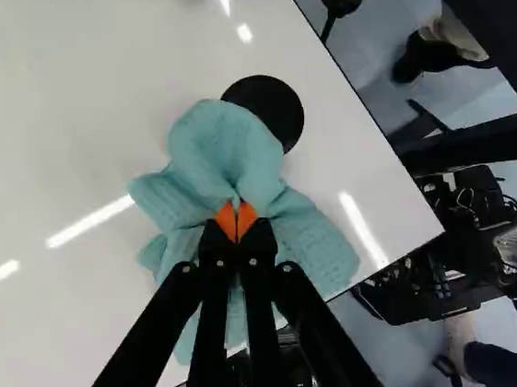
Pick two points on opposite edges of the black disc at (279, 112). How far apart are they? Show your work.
Physical size ~ 8.3 cm
Edges: (239, 79), (301, 131)
Size in the image = sqrt((301 - 239)**2 + (131 - 79)**2) = 81 px
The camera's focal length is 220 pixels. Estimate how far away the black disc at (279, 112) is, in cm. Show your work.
Distance = focal length * physical size / size in the image = 220 * 8.3 / 81 = 22.5 cm
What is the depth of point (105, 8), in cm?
24.2
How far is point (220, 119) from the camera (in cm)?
19.6
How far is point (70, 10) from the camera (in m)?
0.244
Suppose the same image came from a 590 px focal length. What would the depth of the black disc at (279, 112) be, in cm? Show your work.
Distance = focal length * physical size / size in the image = 590 * 8.3 / 81 = 60.5 cm
